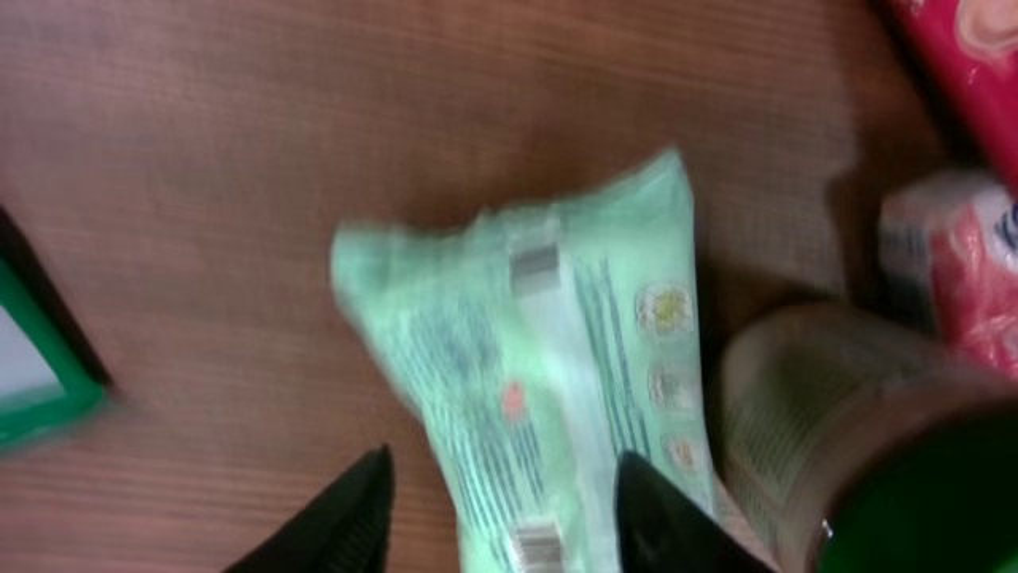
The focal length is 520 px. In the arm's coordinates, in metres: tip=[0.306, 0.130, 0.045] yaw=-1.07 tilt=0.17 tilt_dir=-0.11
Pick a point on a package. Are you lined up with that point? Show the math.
Package: at (525, 315)
Where the gripper would land: (491, 393)
Offset right in the picture ≈ 0.007 m
Offset up in the picture ≈ 0.020 m
Picture right, in the arm's axes = (cos(yaw), sin(yaw)) = (cos(-1.07), sin(-1.07)) = (0.480, -0.877)
Picture up, in the arm's axes = (-sin(yaw), cos(yaw)) = (0.877, 0.480)
Move = offset right · picture right + offset up · picture up = 0.007 · (0.480, -0.877) + 0.020 · (0.877, 0.480) = (0.021, 0.003) m
New position = tip + move = (0.306, 0.130) + (0.021, 0.003) = (0.327, 0.133) m
Length of the move = √(0.021² + 0.003²) = 0.021 m
Lined up (within 0.02 m)? 0.021 ≥ 0.02, so no
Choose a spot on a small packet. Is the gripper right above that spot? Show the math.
Small packet: at (948, 220)
Where the gripper would land: (491, 393)
Offset right in the picture ≈ 0.116 m
Offset up in the picture ≈ 0.040 m
Picture right, in the arm's axes = (cos(yaw), sin(yaw)) = (cos(-1.07), sin(-1.07)) = (0.480, -0.877)
Picture up, in the arm's axes = (-sin(yaw), cos(yaw)) = (0.877, 0.480)
Move = offset right · picture right + offset up · picture up = 0.116 · (0.480, -0.877) + 0.040 · (0.877, 0.480) = (0.091, -0.083) m
New position = tip + move = (0.306, 0.130) + (0.091, -0.083) = (0.397, 0.047) m
Length of the move = √(0.091² + (-0.083)²) = 0.123 m
Lined up (within 0.02 m)? 0.123 ≥ 0.02, so no
